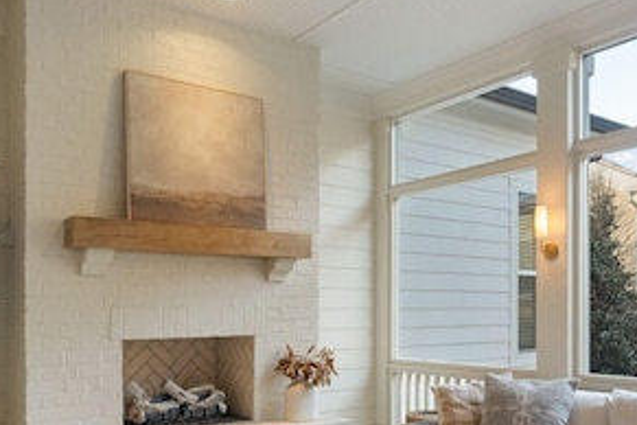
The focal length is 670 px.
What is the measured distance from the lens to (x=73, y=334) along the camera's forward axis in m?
4.22

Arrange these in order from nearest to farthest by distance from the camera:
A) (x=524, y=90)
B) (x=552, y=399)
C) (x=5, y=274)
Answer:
(x=552, y=399) < (x=5, y=274) < (x=524, y=90)

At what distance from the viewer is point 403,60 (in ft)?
18.4

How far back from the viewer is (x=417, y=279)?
6.11 meters

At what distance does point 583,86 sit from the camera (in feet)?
15.5

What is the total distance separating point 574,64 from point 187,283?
10.1 ft

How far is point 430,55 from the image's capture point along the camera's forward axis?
18.0ft

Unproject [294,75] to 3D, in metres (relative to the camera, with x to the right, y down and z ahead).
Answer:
(-0.17, -1.01, 5.31)

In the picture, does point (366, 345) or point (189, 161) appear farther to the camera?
point (366, 345)

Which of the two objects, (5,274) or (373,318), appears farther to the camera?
(373,318)

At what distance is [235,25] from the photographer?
16.6ft

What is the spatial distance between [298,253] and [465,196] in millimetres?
1896

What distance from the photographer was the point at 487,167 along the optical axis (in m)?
5.28

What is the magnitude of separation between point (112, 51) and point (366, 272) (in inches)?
111

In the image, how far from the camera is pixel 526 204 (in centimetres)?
580

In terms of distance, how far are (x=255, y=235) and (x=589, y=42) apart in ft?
8.65

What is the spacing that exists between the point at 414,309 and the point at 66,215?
3.15m

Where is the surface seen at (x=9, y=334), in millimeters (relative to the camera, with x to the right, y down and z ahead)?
(-2010, 815, 4438)

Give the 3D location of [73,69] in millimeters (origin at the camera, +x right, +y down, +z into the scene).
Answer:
(-1514, -861, 4434)

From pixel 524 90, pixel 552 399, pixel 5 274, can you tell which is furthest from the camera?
pixel 524 90

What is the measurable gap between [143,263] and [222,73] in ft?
4.85

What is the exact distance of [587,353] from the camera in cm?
443

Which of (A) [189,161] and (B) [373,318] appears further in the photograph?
(B) [373,318]
